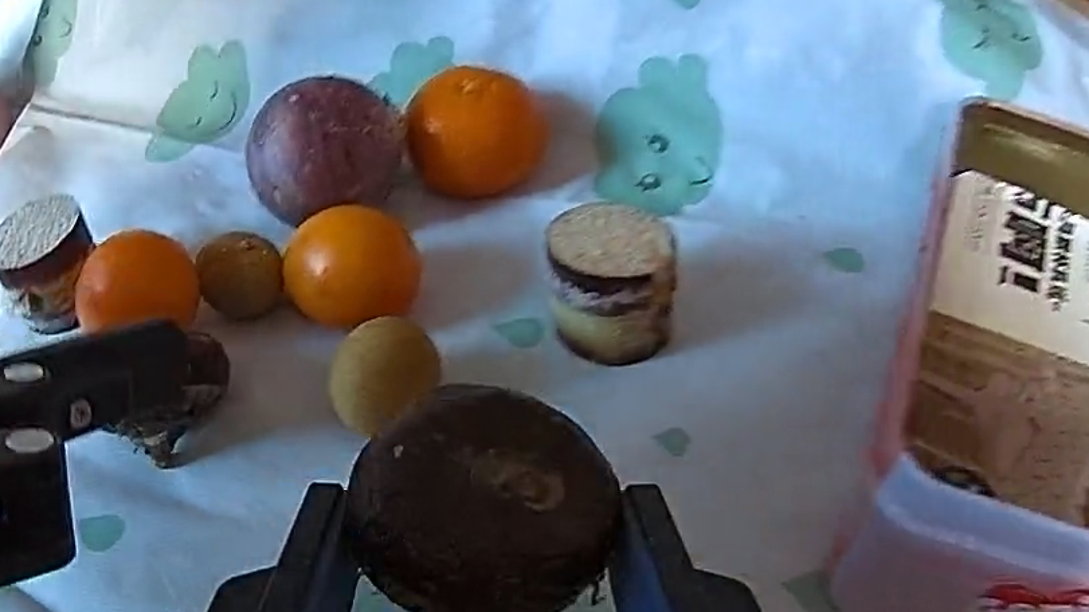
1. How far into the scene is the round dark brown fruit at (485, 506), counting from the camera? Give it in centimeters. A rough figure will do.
Roughly 11cm.
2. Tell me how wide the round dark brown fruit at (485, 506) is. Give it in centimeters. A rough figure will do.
Roughly 4cm.
